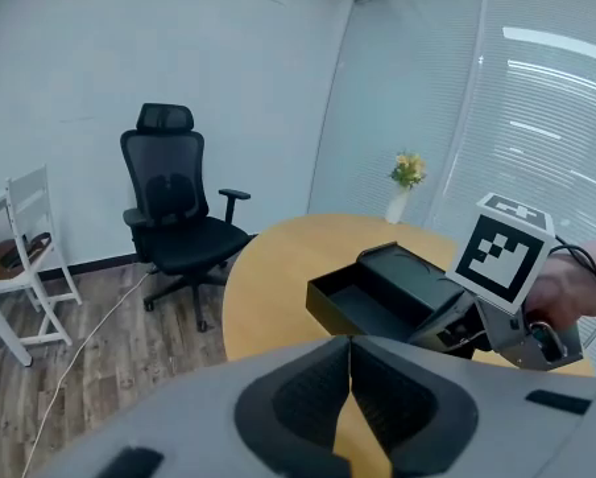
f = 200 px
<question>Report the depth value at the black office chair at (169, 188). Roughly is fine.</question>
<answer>Somewhere near 118 centimetres.</answer>
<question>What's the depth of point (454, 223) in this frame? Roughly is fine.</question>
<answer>It's about 85 centimetres away.</answer>
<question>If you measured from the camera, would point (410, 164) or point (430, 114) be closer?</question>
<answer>The closer one is point (410, 164).</answer>
